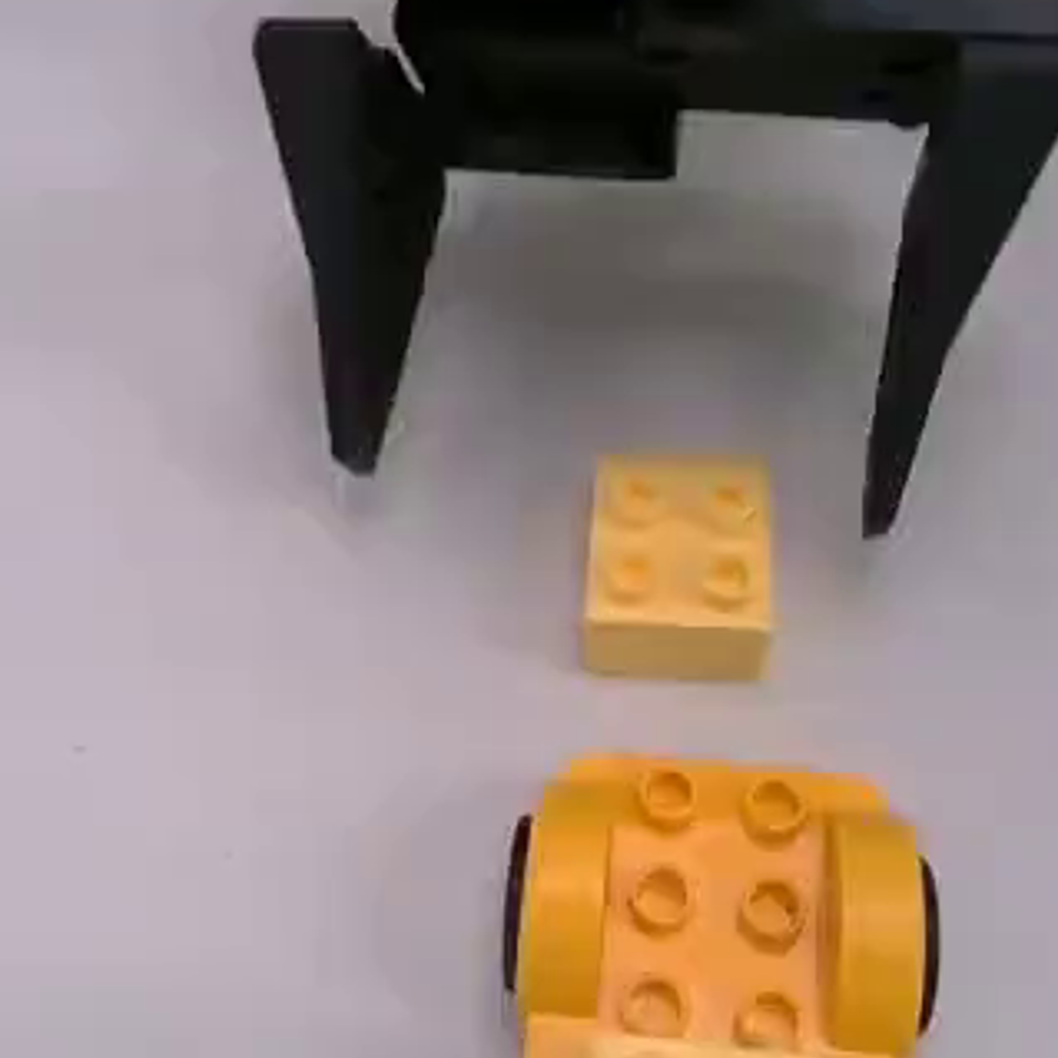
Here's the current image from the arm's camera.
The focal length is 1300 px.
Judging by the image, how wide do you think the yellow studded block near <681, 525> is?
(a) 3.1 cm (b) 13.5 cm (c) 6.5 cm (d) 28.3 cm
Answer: a
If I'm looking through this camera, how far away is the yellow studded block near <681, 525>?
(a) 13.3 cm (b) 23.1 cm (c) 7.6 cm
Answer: b
